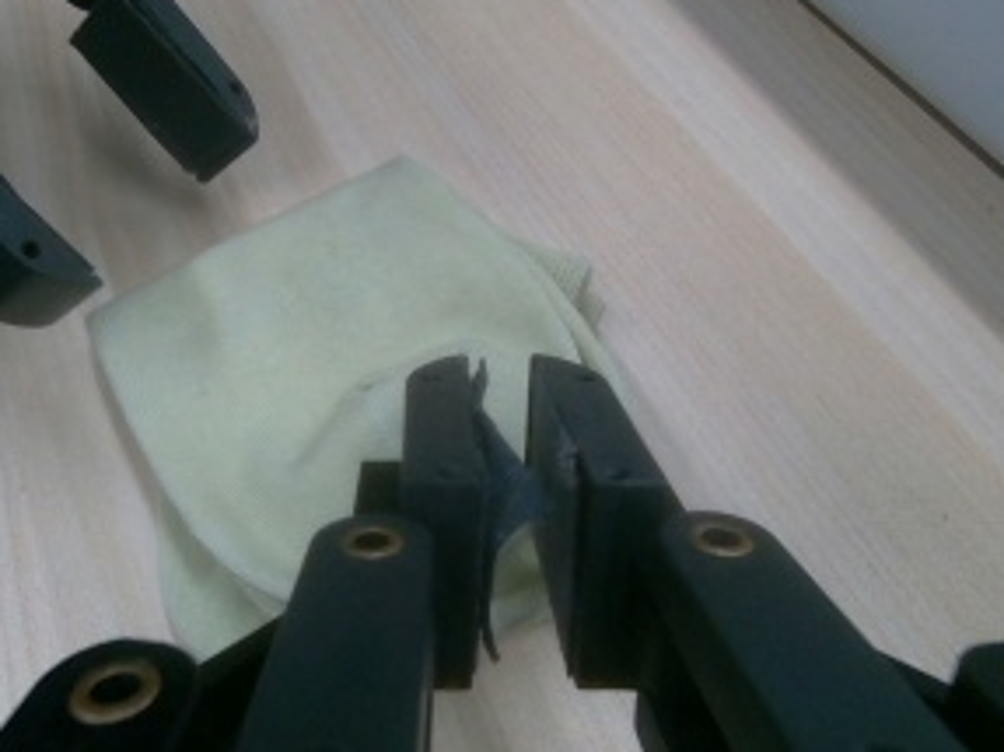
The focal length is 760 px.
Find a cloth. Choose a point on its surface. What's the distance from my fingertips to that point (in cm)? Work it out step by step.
Where the fingertips would meet: at (489, 411), depth: about 11.2 cm
Cloth: at (264, 348), depth: about 14.9 cm
Forward = object depth - fingertip depth = 14.9 - 11.2 = 3.7 cm
Right of the fingertips: about -4.1 cm
Down from the fingertips: about -1.0 cm
Total distance = sqrt(forward^2 + right^2 + down^2) = sqrt(3.7^2 + (-4.1)^2 + (-1.0)^2) = 5.6 cm
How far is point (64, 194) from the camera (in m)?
0.190
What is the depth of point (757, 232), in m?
0.173
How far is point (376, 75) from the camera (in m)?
0.205
